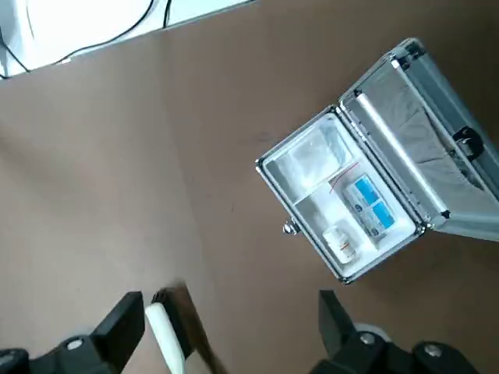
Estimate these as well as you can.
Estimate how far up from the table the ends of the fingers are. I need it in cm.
44.9cm.

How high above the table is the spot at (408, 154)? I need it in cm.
13.6cm.

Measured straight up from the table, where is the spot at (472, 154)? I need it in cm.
28.0cm.

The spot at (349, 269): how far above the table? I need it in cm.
10.7cm.

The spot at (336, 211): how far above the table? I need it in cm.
8.6cm.

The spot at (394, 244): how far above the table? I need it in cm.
10.7cm.

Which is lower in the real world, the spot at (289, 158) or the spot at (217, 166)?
The spot at (217, 166).

